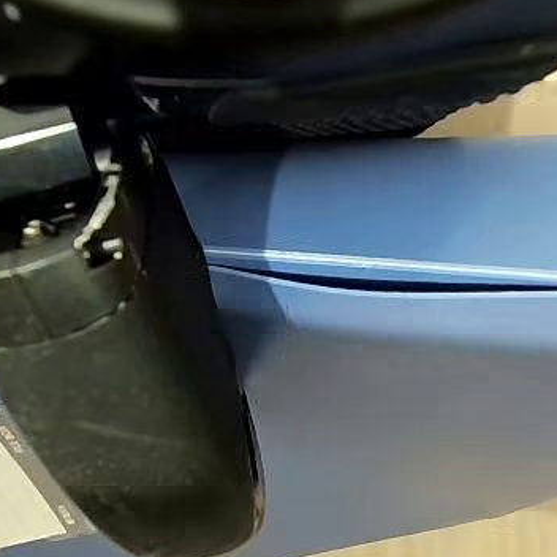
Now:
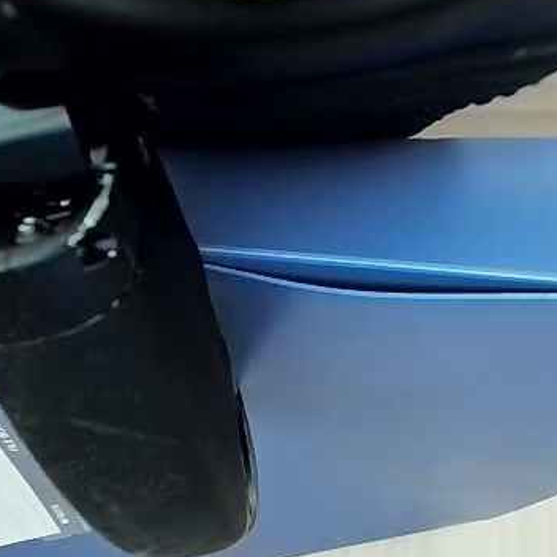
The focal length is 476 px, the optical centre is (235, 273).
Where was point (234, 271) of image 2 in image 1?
moved
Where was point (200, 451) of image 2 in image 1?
on the gripper
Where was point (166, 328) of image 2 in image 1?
on the gripper
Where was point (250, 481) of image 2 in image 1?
on the gripper
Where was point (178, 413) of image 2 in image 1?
on the gripper
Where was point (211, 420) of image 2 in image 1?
on the gripper
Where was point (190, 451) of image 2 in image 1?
on the gripper
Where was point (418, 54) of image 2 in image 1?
on the gripper
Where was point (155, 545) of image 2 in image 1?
on the gripper
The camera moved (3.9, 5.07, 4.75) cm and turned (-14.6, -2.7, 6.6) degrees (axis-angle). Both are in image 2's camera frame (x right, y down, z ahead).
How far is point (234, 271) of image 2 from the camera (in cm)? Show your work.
Same point in image 1: it moved, so can't triangulate
Depth by eye ~ 7.6 cm
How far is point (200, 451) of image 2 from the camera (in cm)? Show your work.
Same point in image 1: it moves with the camera, so can't triangulate
Depth by eye ~ 7.0 cm
